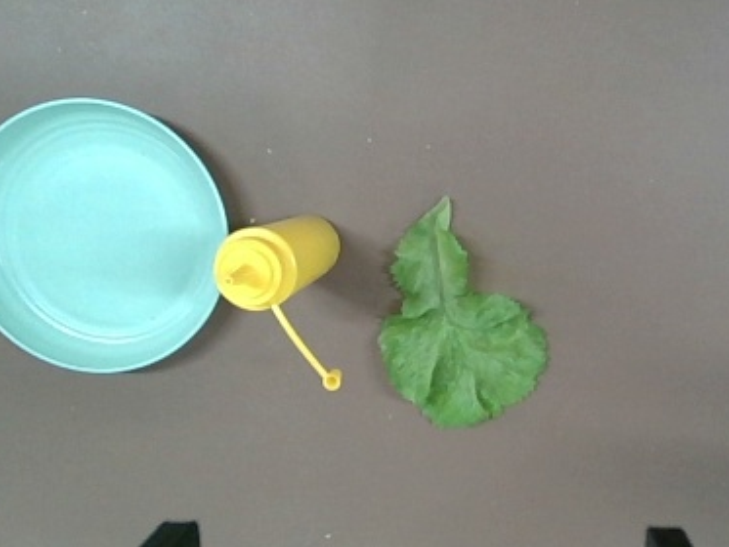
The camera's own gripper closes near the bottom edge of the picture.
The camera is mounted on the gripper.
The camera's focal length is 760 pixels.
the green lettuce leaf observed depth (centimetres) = 57
